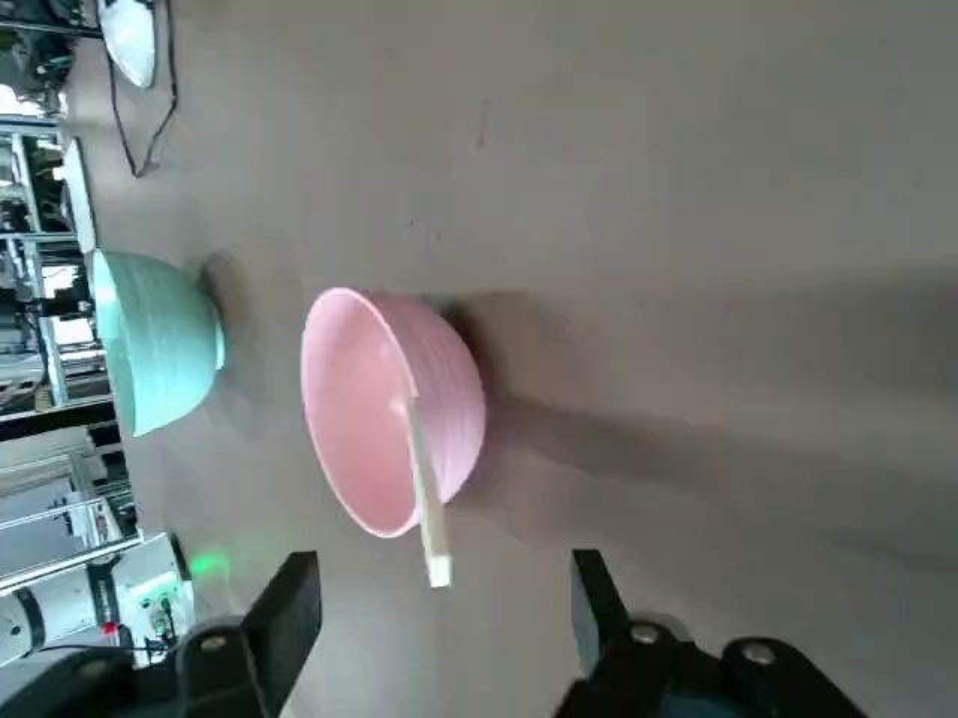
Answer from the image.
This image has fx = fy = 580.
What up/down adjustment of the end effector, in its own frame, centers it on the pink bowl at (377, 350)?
Up 4.2 cm.
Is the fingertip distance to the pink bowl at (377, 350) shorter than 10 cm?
No.
